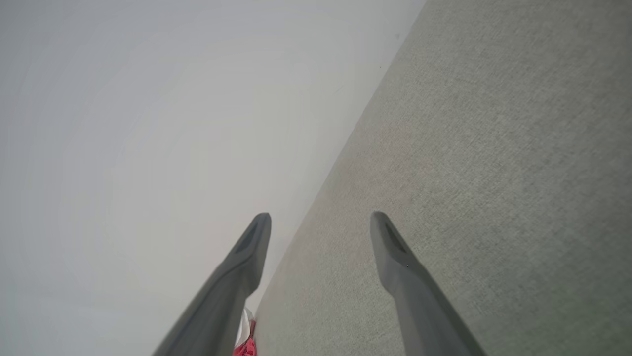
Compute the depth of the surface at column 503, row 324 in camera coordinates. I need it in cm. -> Approximately 12.4 centimeters
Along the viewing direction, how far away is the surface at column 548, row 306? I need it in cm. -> Approximately 10.9 centimeters
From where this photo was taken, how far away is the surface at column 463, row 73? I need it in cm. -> Approximately 19.8 centimeters
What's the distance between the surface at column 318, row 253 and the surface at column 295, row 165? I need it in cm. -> Approximately 32.6 centimeters
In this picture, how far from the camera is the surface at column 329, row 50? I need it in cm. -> Approximately 51.5 centimeters
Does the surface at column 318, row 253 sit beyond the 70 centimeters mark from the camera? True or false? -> False
